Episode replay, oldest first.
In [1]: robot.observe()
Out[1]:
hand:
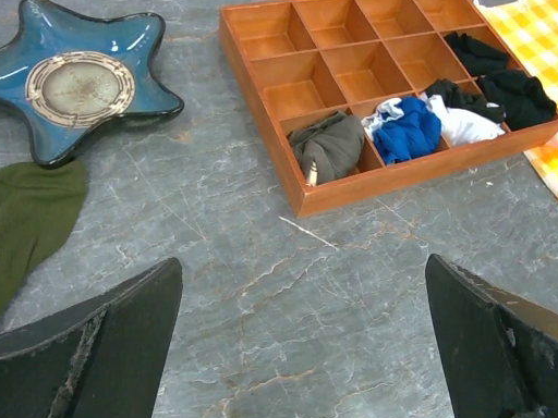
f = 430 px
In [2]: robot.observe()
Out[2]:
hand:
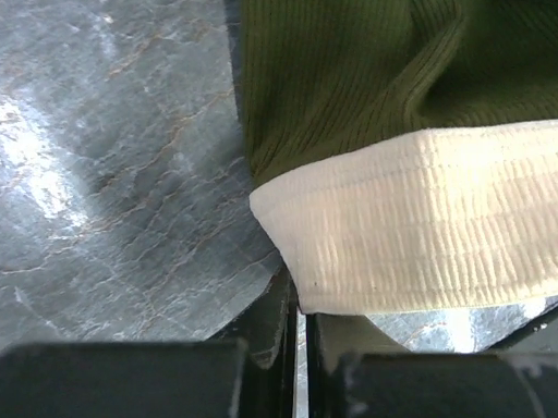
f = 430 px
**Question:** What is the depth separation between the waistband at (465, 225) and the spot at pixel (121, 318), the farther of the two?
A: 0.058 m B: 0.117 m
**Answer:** A

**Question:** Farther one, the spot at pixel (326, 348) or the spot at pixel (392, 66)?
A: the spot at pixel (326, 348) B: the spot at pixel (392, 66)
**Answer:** B

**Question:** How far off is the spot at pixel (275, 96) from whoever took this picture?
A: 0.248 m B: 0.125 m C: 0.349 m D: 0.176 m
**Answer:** B

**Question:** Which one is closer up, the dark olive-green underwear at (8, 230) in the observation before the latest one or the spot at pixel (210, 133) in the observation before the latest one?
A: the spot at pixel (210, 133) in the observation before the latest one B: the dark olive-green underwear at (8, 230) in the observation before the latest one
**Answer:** B

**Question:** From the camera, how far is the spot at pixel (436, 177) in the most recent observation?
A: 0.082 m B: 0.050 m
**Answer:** A

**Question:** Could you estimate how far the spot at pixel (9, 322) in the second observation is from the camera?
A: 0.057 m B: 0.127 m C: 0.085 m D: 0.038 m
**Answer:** B

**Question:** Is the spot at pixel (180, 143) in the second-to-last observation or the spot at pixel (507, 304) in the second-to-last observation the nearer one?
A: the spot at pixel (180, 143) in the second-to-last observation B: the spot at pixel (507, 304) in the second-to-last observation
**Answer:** B

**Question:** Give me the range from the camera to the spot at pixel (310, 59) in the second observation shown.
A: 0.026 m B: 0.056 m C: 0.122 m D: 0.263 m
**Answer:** C

